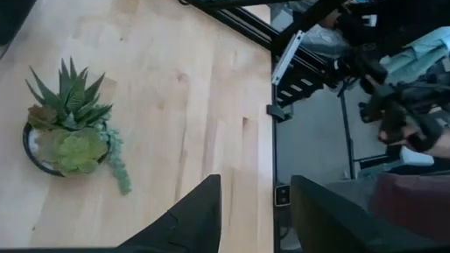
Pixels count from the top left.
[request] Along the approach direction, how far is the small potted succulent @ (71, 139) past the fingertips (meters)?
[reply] 0.230
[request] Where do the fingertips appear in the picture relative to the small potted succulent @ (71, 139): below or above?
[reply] below
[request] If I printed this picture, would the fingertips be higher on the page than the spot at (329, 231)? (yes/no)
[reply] yes
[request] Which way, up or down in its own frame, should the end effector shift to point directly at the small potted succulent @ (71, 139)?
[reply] down
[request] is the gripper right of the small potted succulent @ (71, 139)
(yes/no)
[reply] yes
